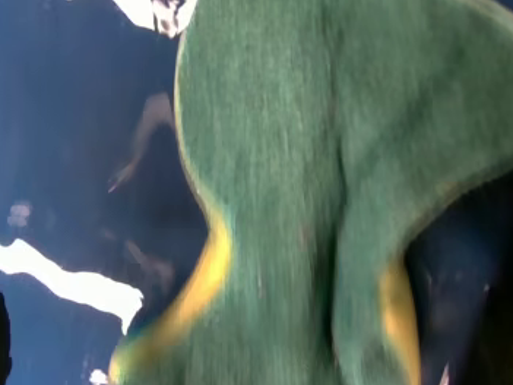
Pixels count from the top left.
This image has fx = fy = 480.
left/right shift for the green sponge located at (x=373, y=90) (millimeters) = right: 27
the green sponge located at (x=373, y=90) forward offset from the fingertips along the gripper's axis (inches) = 0.8
